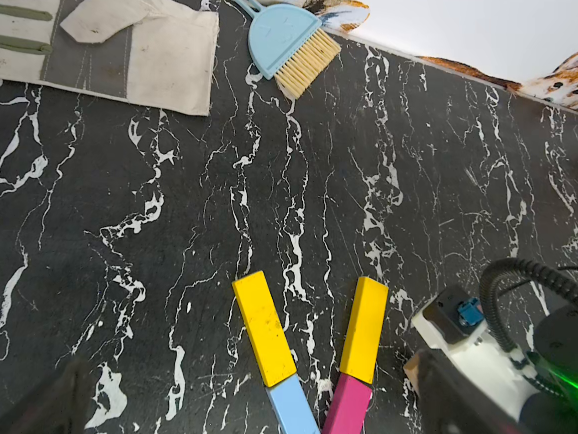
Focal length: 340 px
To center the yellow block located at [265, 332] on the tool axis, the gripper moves 8 mm to the right and 162 mm down.
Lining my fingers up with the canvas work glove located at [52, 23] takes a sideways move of 201 mm to the left.
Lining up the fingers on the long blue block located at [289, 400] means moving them 28 mm to the right and 202 mm down.
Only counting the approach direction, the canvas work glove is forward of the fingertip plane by 299 mm.
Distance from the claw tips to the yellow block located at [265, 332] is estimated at 221 mm.
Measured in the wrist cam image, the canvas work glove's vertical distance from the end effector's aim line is 69 mm up.
